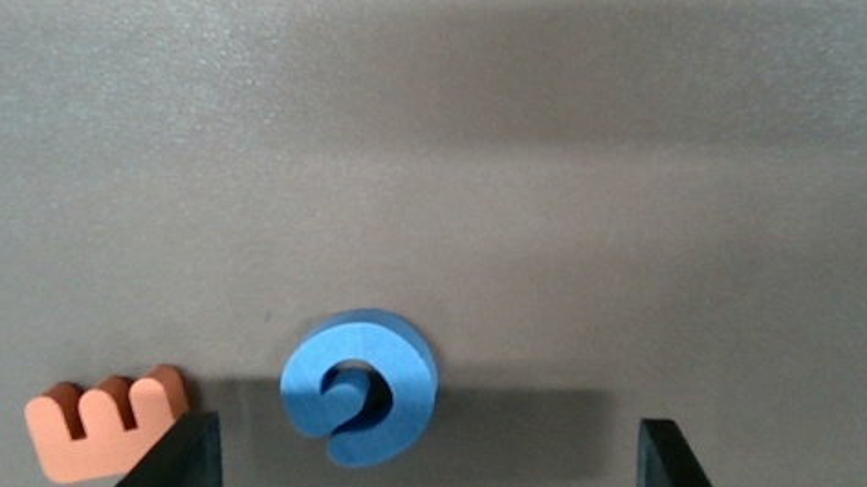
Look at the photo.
How much jaw opening does the round blue letter seen at (x=362, y=389) require?

3.3 cm.

For the log: distance between the orange letter seen at (x=107, y=420) and the round blue letter seen at (x=362, y=389)?

5.5 cm.

depth of the orange letter seen at (x=107, y=420)

15.2 cm.

